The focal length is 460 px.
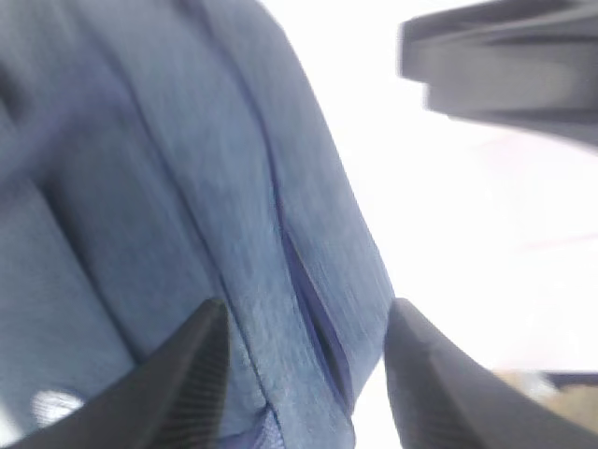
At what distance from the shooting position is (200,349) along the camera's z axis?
0.301 ft

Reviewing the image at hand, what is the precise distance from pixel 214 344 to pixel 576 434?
6.9 cm

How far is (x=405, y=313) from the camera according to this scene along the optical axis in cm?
10.9

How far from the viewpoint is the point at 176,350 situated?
0.091 meters

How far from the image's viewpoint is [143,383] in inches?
3.13

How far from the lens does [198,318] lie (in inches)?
4.15

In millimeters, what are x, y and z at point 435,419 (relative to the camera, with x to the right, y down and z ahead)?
(24, 38, 83)

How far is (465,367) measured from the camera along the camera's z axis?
0.086 metres

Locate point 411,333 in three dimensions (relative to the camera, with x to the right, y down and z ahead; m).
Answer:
(0.024, 0.026, 0.098)

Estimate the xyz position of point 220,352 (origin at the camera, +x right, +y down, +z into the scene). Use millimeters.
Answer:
(-18, 33, 107)

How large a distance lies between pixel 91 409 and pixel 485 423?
6.0cm

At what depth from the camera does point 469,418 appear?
2.71 inches

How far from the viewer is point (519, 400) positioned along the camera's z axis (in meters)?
0.076

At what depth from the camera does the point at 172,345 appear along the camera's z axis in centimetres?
9.4

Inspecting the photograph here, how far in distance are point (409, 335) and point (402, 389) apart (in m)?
0.015
